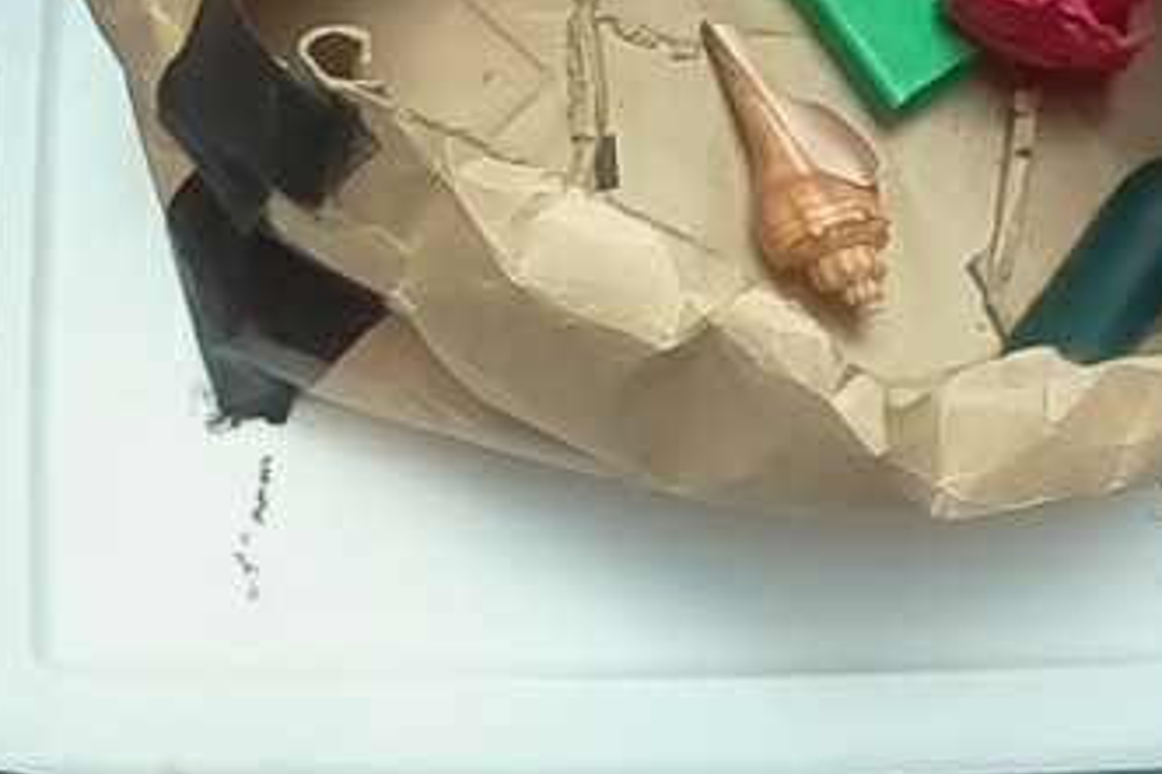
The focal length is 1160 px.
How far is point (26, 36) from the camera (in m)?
0.29
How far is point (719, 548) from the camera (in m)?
0.28
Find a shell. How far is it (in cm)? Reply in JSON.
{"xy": [817, 211], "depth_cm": 26.7}
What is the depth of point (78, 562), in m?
0.28
